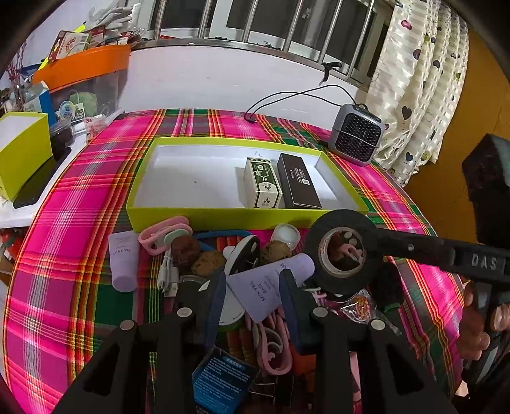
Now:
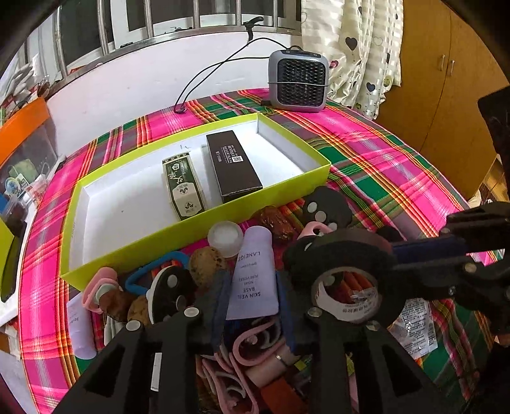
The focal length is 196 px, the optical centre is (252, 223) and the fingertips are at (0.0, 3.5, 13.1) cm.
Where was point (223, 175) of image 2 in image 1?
[294, 189]
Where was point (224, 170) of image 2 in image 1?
[295, 186]
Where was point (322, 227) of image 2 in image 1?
[353, 250]
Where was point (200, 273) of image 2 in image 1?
[270, 252]
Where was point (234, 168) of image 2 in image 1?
[303, 187]
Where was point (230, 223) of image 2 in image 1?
[293, 227]
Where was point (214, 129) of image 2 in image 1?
[286, 150]
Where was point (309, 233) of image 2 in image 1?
[344, 250]
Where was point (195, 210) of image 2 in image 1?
[268, 205]
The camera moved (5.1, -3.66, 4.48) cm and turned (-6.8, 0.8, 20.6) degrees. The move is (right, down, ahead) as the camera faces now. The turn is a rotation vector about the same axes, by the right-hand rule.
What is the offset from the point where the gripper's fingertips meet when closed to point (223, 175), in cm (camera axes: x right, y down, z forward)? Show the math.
Match in image 1: (294, 189)
Lens distortion: small
With the camera's turn undone = (294, 189) rotated by (6.8, -0.8, -20.6) degrees = (273, 152)
Disparity in x = 273 − 223 = 50 px
Pixels from centre = 273 − 252 = 21 px
Depth = (focal length × move right − pixels from centre × move ahead) ÷ disparity = (196 × 5.1 − 21 × 4.48) ÷ 50 = (999.6 − 94.08) ÷ 50 = 905.52 ÷ 50 = 18.1 cm
Right of the camera ≈ -2.8 cm
Down from the camera ≈ -4.6 cm
Offset = (right, down, depth) − fingertips = (-2.8, -4.6, 18.1) − (0.0, 3.5, 13.1) = (-2.8, -8.1, 5.0) cm
Between the fingers? no
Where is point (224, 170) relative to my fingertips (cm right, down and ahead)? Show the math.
Match in image 1: (295, 186)
Lens distortion: small
With the camera's turn undone = (295, 186) rotated by (6.8, -0.8, -20.6) degrees = (273, 149)
Disparity in x = 273 − 224 = 49 px
Pixels from centre = 273 − 252 = 21 px
Depth = (focal length × move right − pixels from centre × move ahead) ÷ disparity = (196 × 5.1 − 21 × 4.48) ÷ 49 = (999.6 − 94.08) ÷ 49 = 905.52 ÷ 49 = 18.5 cm
Right of the camera ≈ -2.8 cm
Down from the camera ≈ -5.1 cm
Offset = (right, down, depth) − fingertips = (-2.8, -5.1, 18.5) − (0.0, 3.5, 13.1) = (-2.8, -8.6, 5.4) cm
Between the fingers? no
